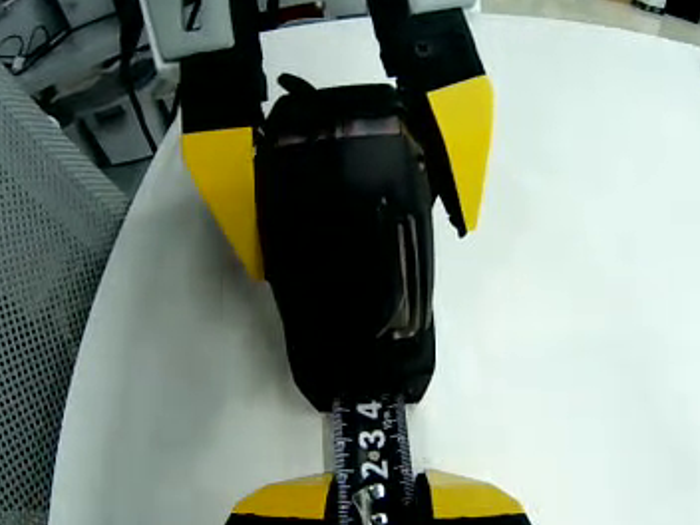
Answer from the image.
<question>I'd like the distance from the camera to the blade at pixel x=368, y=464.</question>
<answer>~116 millimeters</answer>
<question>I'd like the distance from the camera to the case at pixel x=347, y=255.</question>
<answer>~100 millimeters</answer>
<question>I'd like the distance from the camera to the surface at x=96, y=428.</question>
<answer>~139 millimeters</answer>
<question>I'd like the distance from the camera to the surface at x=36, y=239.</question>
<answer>~173 millimeters</answer>
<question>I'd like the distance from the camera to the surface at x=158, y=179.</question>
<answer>~241 millimeters</answer>
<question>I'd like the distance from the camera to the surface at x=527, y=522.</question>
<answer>~71 millimeters</answer>
